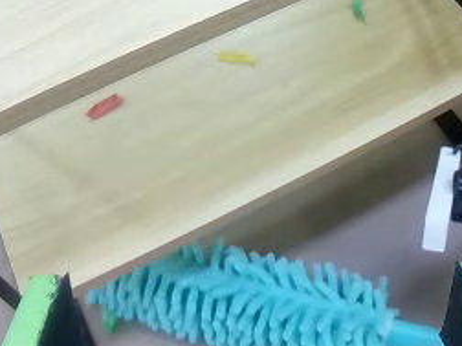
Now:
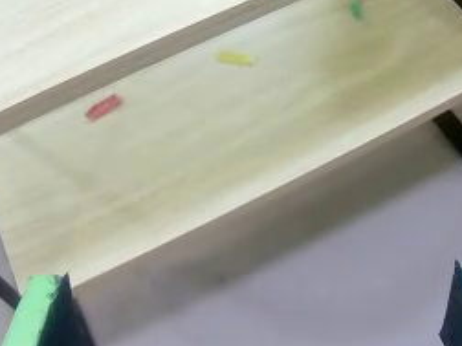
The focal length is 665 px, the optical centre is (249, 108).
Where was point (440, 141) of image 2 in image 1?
[441, 141]
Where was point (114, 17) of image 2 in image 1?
[116, 16]
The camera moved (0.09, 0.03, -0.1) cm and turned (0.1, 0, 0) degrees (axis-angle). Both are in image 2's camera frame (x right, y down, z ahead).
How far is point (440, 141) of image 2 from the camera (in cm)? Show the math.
Same point in image 1: (441, 141)
Lens distortion: too large to triangulate
Depth ≈ 63.9 cm
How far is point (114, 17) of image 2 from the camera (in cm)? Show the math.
Same point in image 1: (116, 16)
Lens distortion: small
Corrected for the turn = (116, 16) rotated by (-0.1, 0, 0) degrees = (116, 17)
Shift in x = 116 − 114 = 2 px, too small to triangulate
Depth ≈ 29.7 cm
